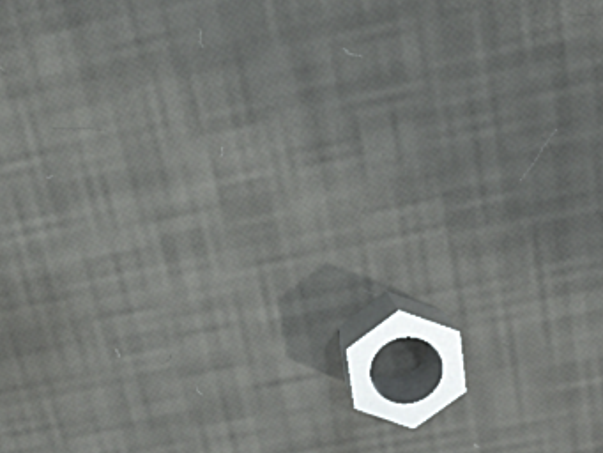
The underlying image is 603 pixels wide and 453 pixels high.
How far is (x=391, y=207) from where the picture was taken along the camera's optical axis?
18.3cm

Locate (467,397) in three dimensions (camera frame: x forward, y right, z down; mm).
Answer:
(197, 41, 43)

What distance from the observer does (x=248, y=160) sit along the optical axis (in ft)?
0.580

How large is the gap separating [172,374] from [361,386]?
0.047m

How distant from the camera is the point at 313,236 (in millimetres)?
183

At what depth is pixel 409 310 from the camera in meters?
0.179

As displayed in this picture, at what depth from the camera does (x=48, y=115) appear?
169mm

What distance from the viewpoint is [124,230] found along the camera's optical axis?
0.178m

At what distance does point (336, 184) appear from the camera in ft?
0.592

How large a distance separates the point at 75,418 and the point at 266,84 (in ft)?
0.315

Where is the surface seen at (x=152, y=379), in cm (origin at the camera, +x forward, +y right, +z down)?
(18.8, -3.7, 3.8)

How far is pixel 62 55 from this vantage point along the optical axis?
16.7 cm
